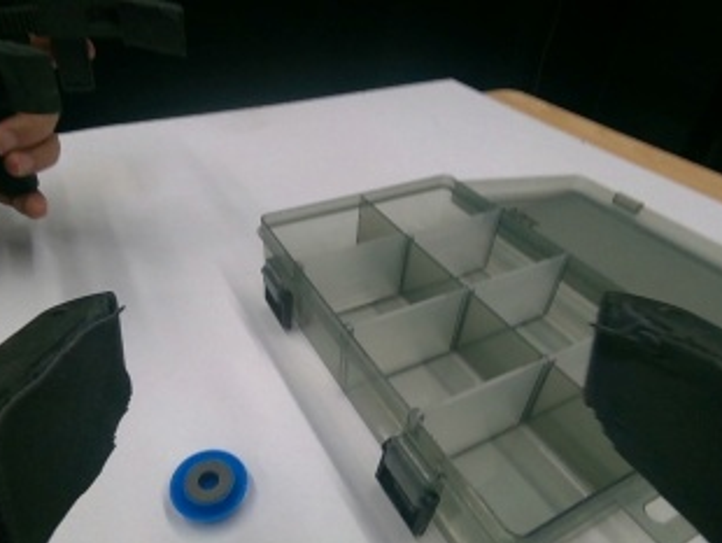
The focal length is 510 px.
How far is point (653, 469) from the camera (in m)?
0.077
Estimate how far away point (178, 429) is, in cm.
21.7
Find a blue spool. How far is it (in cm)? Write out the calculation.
Position in the image: (208, 483)
Edge pixels: (182, 513), (236, 458)
Size in pixels = √((236 - 182)² + (513 - 458)²) = 77 px
Physical size ≈ 2.7 cm
Depth = focal length · physical size / size in pixels = 510 · 2.7 / 77 = 17.9 cm
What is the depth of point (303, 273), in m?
0.237
